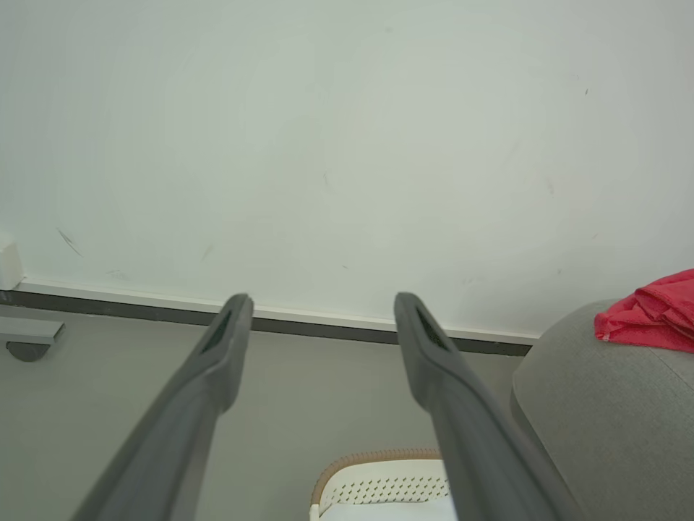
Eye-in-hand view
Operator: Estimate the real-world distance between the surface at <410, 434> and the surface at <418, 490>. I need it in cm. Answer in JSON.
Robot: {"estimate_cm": 16.9}
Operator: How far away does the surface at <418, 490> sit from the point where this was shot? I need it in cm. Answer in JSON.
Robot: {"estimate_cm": 50.4}
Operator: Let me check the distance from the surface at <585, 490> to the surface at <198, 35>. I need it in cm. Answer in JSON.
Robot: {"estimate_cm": 87.2}
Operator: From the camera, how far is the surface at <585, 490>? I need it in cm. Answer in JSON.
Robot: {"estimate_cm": 50.3}
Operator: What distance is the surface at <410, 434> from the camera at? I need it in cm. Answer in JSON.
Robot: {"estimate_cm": 67.2}
